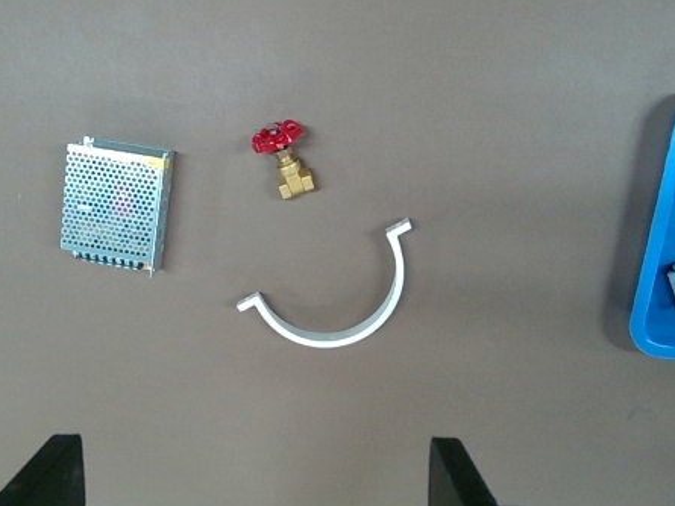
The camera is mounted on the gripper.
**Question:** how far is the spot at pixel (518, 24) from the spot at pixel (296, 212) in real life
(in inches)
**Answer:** Approximately 11.1 in

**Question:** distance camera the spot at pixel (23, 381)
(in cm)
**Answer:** Approximately 65.7 cm

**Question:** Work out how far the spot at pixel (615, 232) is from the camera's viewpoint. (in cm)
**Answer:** Approximately 62.1 cm

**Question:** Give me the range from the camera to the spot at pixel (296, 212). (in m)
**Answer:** Approximately 0.615 m

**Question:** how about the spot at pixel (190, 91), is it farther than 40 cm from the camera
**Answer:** Yes

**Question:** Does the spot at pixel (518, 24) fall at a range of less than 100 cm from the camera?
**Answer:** Yes

